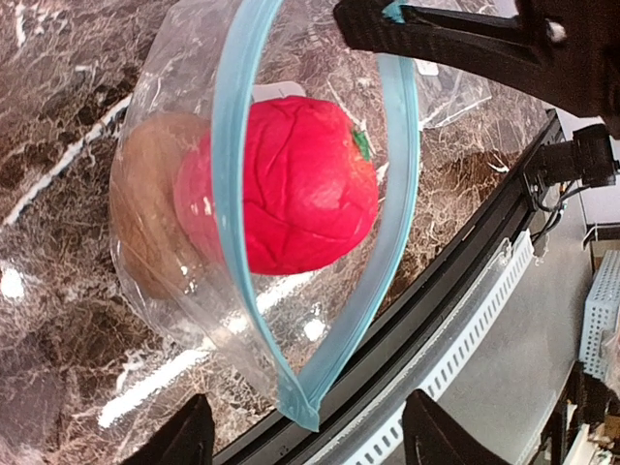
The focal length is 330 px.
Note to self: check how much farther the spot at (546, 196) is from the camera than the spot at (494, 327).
89 millimetres
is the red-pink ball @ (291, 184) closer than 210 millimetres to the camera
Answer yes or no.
yes
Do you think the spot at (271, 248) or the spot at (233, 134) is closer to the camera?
the spot at (233, 134)
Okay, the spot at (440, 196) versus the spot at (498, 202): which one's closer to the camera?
the spot at (440, 196)
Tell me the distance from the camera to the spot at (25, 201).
142 millimetres
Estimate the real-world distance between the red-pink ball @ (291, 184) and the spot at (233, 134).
23 millimetres
